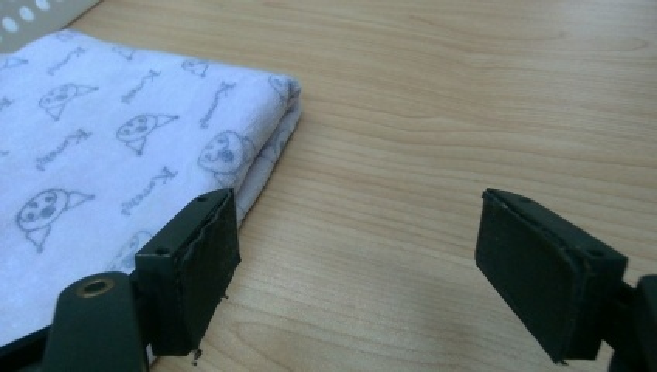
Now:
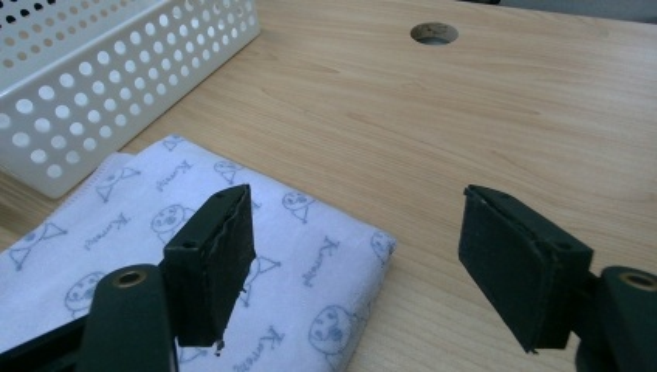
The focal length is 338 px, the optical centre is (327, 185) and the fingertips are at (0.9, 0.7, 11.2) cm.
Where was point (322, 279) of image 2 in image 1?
[217, 116]
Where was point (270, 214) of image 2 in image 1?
[169, 76]
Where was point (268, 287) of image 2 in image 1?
[165, 137]
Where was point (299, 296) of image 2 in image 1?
[196, 138]
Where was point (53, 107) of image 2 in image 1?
out of view
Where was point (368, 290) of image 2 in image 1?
[263, 118]
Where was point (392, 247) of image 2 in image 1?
[294, 87]
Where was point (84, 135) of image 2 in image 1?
out of view
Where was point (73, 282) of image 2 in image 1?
out of view
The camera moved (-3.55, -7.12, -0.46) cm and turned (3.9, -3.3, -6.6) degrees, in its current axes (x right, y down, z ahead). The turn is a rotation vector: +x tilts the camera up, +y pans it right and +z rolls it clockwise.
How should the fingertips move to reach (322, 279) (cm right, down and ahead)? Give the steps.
In image 1: (217, 116)
Lens distortion: small
Without the rotation = (217, 116) rotated by (-3.9, 3.3, 6.6) degrees = (246, 130)
Shift in y = 130 - 279 = -149 px
Pixels from centre = 130 - 185 = -55 px
Depth = (focal length × move down - pixels from centre × move ahead) / shift = (338 × (-7.12) - (-55) × (-0.46)) / (-149) = (-2406.56 - 25.3) / (-149) = -2431.86 / (-149) = 16.3 cm
Right of the camera = (x - centre x) × depth / focal length = (322 - 327) × 16.3 / 338 = -0.2 cm
Down from the camera = (y - centre y) × depth / focal length = (279 - 185) × 16.3 / 338 = 4.5 cm
From the fingertips = (right, down, depth) - fingertips = (-0.2, 4.5, 16.3) - (0.9, 0.7, 11.2) = (-1.1, 3.8, 5.1) cm
Is that point where the fingertips would close? no
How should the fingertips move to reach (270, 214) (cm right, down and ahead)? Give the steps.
In image 1: (169, 76)
Lens distortion: small
Without the rotation = (169, 76) rotated by (-3.9, 3.3, 6.6) degrees = (207, 88)
Shift in y = 88 - 214 = -126 px
Pixels from centre = 88 - 185 = -97 px
Depth = (focal length × move down - pixels from centre × move ahead) / shift = (338 × (-7.12) - (-97) × (-0.46)) / (-126) = (-2406.56 - 44.62) / (-126) = -2451.18 / (-126) = 19.5 cm
Right of the camera = (x - centre x) × depth / focal length = (270 - 327) × 19.5 / 338 = -3.3 cm
Down from the camera = (y - centre y) × depth / focal length = (214 - 185) × 19.5 / 338 = 1.7 cm
From the fingertips = (right, down, depth) - fingertips = (-3.3, 1.7, 19.5) - (0.9, 0.7, 11.2) = (-4.2, 1.0, 8.3) cm
Is that point where the fingertips would close? no
